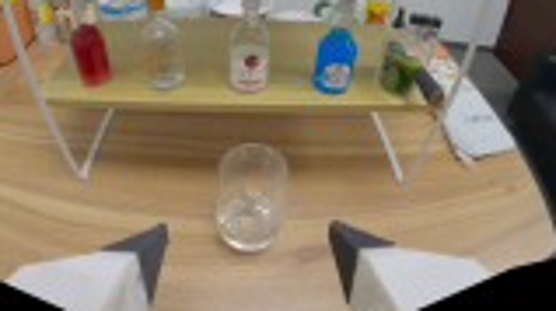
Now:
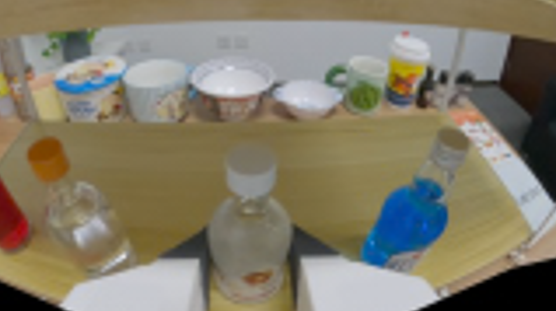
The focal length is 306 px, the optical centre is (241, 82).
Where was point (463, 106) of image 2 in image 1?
[432, 45]
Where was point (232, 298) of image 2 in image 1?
[239, 88]
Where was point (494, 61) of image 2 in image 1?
[491, 27]
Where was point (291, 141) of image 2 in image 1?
[278, 29]
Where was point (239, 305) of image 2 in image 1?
[242, 95]
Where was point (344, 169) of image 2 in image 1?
[309, 44]
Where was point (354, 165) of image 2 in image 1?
[316, 43]
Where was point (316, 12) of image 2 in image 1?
out of view
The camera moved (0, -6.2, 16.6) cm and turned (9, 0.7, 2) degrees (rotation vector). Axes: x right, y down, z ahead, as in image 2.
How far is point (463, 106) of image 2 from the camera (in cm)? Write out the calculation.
In image 1: (432, 45)
Lens distortion: too large to triangulate
Depth by eye ≈ 58.9 cm
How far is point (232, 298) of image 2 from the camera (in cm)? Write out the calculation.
In image 1: (239, 88)
Lens distortion: too large to triangulate
Depth by eye ≈ 13.3 cm
